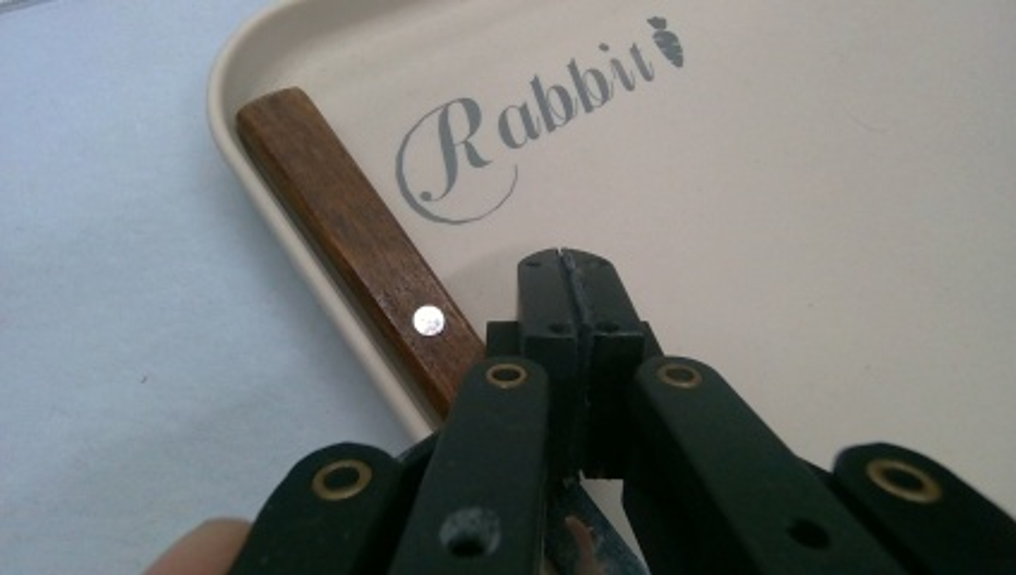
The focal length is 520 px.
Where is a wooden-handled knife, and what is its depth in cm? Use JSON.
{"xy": [360, 252], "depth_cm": 10.0}
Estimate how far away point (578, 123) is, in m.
0.138
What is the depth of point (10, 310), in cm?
9.9
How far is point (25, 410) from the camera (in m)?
0.093
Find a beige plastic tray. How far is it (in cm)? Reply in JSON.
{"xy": [837, 216], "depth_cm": 14.2}
